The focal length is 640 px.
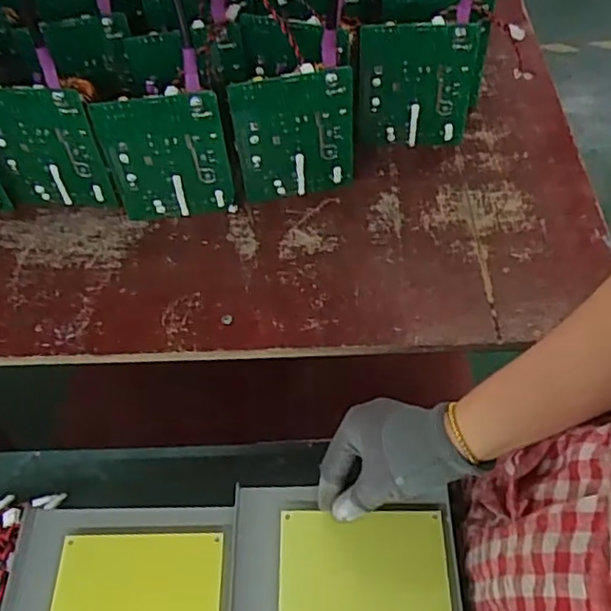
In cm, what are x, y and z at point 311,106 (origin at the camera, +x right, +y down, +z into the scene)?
(0.6, -19.6, 62.8)

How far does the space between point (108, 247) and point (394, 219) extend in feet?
1.01

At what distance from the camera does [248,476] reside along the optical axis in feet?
2.01

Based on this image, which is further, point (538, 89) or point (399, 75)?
point (538, 89)

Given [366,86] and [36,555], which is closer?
[36,555]

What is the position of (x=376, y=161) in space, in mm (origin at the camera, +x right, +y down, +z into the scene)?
(82, -167, 740)

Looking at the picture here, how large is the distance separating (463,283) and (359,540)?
0.929 ft

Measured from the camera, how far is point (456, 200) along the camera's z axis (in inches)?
27.91

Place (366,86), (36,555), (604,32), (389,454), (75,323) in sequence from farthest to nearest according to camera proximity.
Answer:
(604,32) > (366,86) > (75,323) > (36,555) > (389,454)

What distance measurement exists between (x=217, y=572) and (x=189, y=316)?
24.5 centimetres

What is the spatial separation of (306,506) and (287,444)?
117mm

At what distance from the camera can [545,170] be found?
72.7 centimetres

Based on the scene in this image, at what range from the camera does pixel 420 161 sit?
74.8 centimetres

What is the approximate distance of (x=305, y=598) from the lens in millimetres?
467

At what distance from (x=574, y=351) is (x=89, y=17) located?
572 millimetres

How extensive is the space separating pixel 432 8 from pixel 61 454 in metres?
0.60

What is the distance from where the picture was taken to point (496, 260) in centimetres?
66.0

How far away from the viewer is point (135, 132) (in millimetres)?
611

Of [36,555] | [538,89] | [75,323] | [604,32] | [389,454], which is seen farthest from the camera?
[604,32]

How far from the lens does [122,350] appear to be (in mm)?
611

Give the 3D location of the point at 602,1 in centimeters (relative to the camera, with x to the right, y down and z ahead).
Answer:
(106.9, -109.3, 230.1)

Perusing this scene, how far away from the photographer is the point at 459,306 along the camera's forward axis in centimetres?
63.1

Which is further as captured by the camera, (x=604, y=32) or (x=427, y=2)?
(x=604, y=32)
